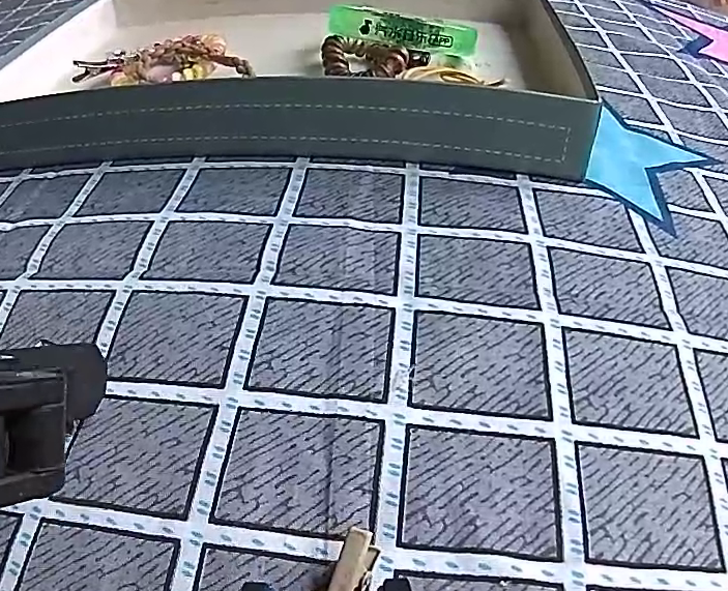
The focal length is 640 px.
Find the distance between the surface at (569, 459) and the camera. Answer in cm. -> 14.7 centimeters
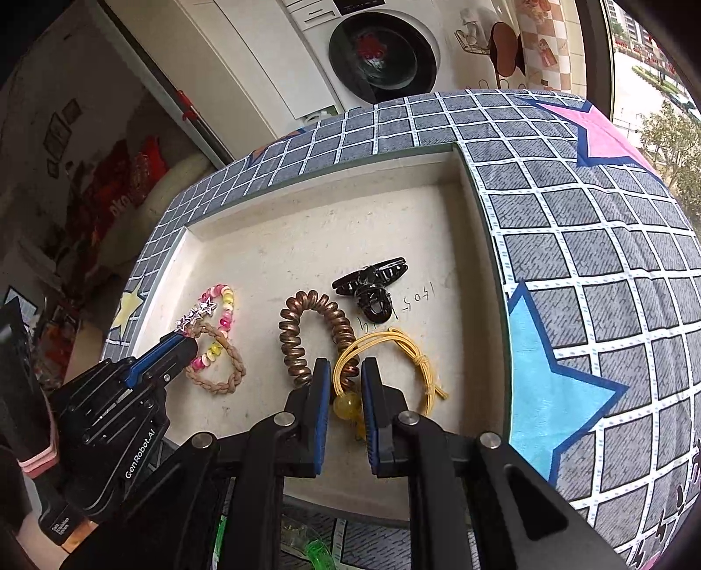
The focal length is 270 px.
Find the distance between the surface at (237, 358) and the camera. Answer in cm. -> 16.3 centimeters
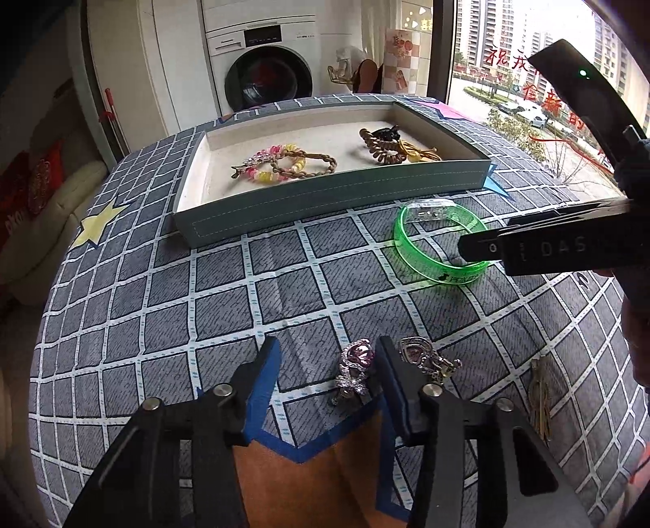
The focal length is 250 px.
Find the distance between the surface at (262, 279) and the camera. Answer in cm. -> 15.7 centimeters
